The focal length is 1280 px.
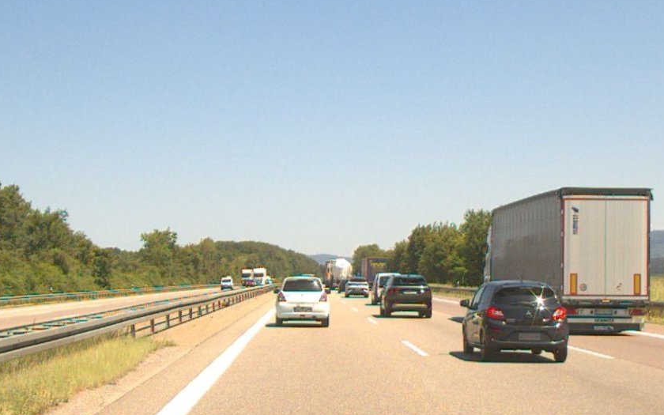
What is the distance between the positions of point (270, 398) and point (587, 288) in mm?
20639

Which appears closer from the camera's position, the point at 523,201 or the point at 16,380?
the point at 16,380

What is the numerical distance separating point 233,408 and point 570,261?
70.8 ft

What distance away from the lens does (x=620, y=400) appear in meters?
16.4

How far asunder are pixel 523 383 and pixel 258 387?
4.04 m

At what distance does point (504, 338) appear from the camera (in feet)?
74.6

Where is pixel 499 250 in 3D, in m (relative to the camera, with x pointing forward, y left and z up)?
(47.64, -6.28, -1.53)

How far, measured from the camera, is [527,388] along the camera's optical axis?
17.9 metres

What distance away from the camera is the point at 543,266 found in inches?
1535

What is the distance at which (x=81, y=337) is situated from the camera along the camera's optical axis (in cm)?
2208

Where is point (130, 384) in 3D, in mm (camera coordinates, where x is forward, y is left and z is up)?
(18345, 2913, -2443)

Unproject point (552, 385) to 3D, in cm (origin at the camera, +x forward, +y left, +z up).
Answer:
(1876, -326, -250)

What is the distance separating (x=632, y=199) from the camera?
3536 centimetres

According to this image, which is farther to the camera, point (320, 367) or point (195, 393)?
point (320, 367)

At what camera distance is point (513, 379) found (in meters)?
19.6

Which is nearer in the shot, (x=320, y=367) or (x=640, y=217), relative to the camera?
(x=320, y=367)

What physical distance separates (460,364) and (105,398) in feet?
27.7

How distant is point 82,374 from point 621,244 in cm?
2105

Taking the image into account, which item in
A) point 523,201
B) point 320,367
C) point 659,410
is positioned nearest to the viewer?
point 659,410

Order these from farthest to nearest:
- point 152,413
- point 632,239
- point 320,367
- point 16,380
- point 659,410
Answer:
point 632,239 → point 320,367 → point 16,380 → point 659,410 → point 152,413

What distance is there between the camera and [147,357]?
24207mm

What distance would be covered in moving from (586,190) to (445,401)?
67.5 feet

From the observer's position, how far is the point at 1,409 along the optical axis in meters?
13.8
